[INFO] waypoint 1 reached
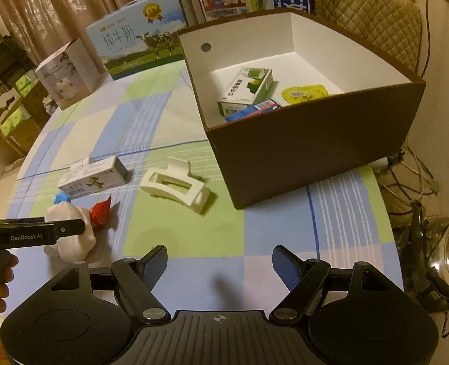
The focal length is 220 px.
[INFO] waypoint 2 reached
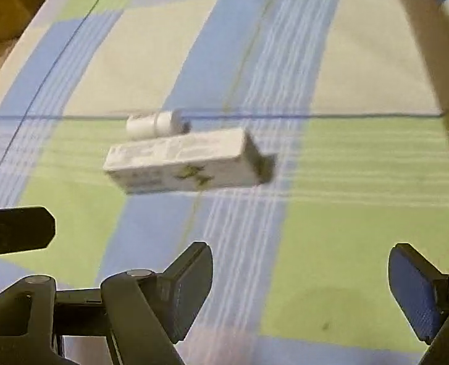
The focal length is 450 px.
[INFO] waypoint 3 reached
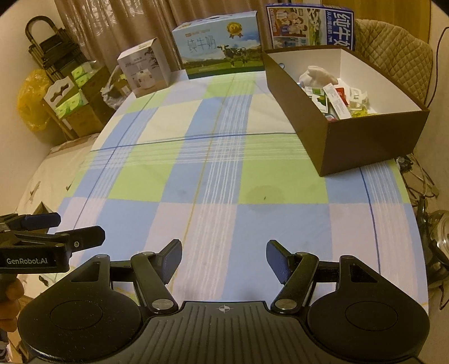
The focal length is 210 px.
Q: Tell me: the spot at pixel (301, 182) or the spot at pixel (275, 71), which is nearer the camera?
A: The spot at pixel (301, 182)
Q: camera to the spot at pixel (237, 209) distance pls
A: 0.330 metres
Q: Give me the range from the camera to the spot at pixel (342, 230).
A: 0.266 metres
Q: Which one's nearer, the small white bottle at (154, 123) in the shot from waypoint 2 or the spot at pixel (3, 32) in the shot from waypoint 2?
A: The small white bottle at (154, 123) in the shot from waypoint 2
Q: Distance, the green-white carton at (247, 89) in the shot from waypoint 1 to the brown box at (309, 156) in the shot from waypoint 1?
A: 0.175 metres
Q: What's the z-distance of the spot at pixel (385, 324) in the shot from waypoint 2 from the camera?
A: 0.254 metres
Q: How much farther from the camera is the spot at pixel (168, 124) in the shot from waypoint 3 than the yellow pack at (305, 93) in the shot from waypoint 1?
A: 0.198 metres
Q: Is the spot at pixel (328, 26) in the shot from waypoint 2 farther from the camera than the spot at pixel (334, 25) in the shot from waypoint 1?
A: Yes
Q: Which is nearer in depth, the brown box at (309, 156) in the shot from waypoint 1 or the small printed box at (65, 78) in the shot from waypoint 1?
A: The brown box
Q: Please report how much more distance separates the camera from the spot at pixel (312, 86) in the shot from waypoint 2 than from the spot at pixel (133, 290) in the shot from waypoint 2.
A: 0.280 metres
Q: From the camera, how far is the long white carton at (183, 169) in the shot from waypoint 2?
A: 0.344 metres
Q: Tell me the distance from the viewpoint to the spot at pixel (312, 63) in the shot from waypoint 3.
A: 0.459 metres
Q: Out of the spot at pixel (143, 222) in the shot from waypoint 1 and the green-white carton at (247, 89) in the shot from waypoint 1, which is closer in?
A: The spot at pixel (143, 222) in the shot from waypoint 1
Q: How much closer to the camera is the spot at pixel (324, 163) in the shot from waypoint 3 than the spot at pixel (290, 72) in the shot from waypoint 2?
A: 0.087 metres
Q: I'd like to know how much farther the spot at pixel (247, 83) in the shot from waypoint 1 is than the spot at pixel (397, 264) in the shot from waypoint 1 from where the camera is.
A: 0.165 metres
